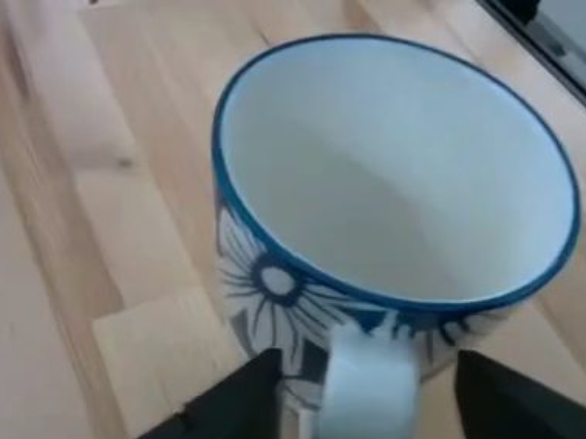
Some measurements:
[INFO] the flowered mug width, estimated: 6.8 cm
